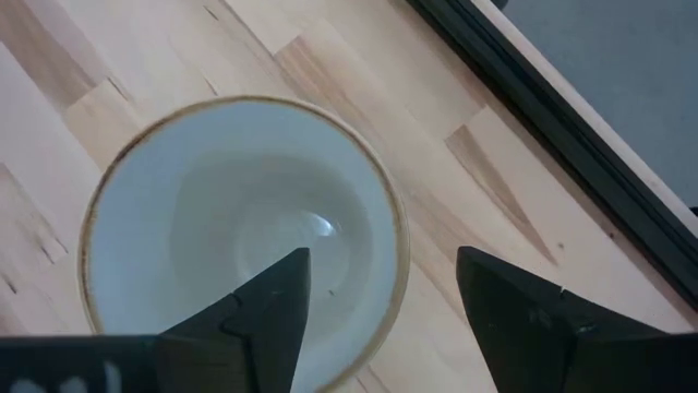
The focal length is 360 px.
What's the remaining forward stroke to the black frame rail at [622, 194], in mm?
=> 108 mm
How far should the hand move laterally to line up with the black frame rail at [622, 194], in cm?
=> 15.7 cm to the right
